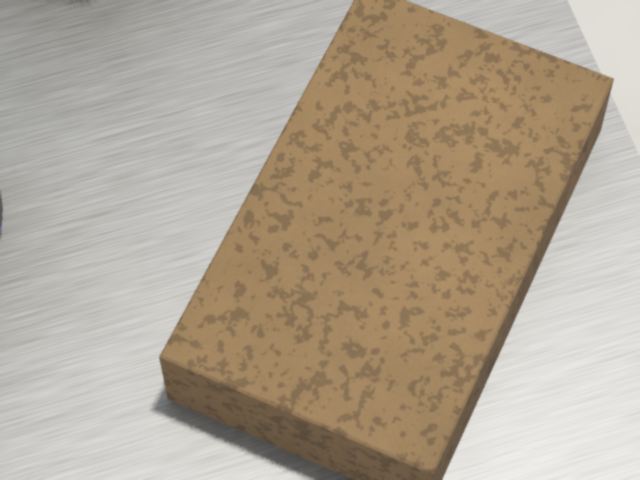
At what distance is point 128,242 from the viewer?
64.6 centimetres

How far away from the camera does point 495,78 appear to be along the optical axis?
0.633 meters

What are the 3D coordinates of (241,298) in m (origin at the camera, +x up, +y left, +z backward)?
(-0.019, 0.026, -0.594)

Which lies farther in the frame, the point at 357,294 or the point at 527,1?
the point at 527,1

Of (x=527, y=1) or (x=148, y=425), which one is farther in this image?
(x=527, y=1)

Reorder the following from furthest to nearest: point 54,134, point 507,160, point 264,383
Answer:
point 54,134, point 507,160, point 264,383

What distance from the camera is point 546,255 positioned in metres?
0.642

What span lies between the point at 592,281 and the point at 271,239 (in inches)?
4.61

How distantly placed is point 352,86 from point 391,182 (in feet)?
0.132

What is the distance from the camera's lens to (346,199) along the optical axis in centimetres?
61.1

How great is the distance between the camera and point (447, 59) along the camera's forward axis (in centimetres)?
63.6

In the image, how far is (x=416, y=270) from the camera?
0.599m

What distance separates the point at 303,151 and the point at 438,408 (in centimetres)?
10.3

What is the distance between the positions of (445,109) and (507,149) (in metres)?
0.026

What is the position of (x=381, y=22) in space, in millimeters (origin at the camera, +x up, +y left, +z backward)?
(77, -22, -644)

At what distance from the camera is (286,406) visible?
57.7 centimetres

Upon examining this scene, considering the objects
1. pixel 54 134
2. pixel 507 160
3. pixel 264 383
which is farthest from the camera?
pixel 54 134

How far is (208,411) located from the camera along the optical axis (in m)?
0.609

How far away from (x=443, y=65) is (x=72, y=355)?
0.534 ft

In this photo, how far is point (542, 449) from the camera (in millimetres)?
609

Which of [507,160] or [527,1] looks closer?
[507,160]

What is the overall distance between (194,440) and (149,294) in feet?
0.187

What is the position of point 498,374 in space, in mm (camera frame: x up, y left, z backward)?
(-46, -61, -621)
